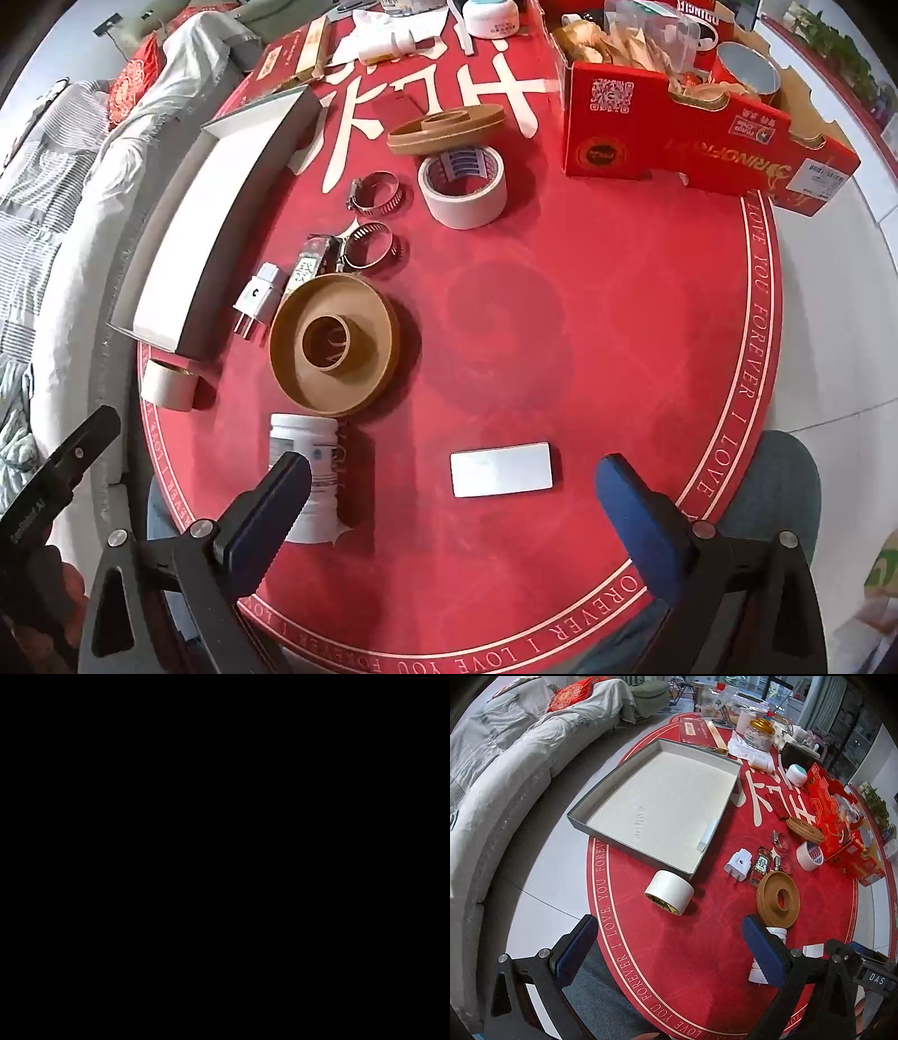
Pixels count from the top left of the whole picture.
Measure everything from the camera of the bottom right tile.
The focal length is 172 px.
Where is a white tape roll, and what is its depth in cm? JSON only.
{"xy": [670, 891], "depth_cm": 16.7}
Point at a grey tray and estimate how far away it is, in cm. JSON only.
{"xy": [607, 786], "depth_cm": 26.7}
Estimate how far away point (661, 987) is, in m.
0.167
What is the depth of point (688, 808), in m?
0.267
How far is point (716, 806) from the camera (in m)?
0.274
